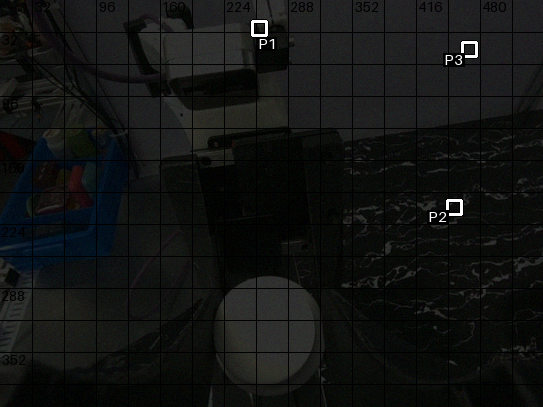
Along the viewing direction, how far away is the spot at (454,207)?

0.624 m

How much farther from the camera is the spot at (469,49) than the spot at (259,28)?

0.532 m

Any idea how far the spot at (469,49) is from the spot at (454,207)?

0.353 m

